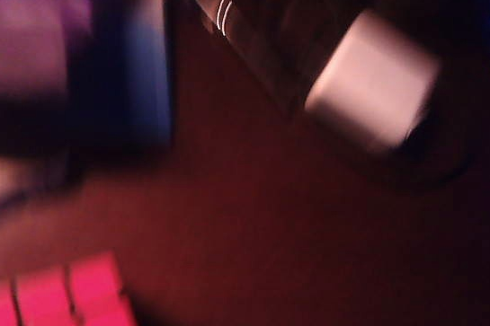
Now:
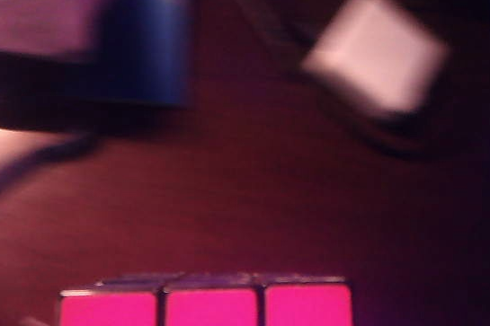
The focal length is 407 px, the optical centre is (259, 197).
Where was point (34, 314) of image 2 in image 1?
out of view
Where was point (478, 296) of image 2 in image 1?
out of view
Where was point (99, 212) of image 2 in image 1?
[88, 255]
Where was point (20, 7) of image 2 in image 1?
[1, 29]
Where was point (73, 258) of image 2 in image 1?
hidden
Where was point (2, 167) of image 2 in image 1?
out of view
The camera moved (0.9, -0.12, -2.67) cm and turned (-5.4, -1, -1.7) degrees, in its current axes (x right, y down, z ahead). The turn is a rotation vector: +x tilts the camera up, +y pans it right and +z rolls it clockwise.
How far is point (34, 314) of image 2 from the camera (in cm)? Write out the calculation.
Same point in image 1: out of view, so can't triangulate
Depth by eye ≈ 23.4 cm
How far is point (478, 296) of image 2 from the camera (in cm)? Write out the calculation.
Same point in image 1: out of view, so can't triangulate
Depth by eye ≈ 32.8 cm
